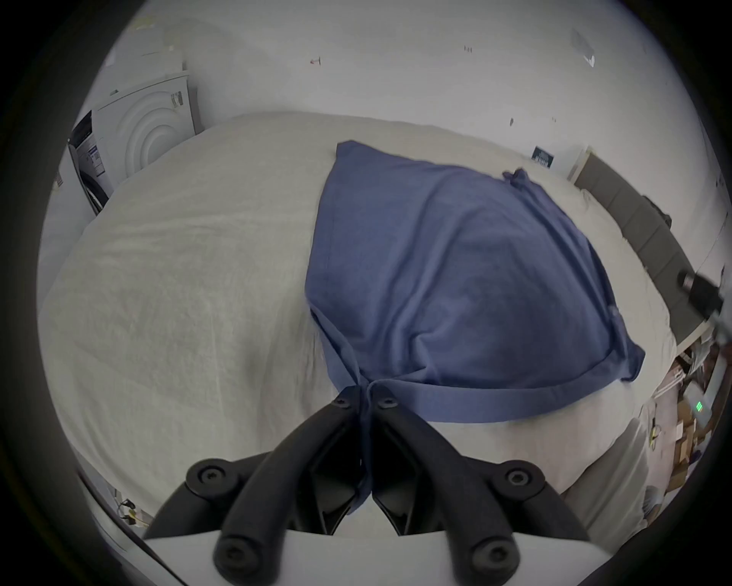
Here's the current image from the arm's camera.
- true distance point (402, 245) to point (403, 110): 96.3 cm
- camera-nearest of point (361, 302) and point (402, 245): Point (361, 302)
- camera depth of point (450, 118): 76.2 cm
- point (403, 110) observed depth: 75.5 cm
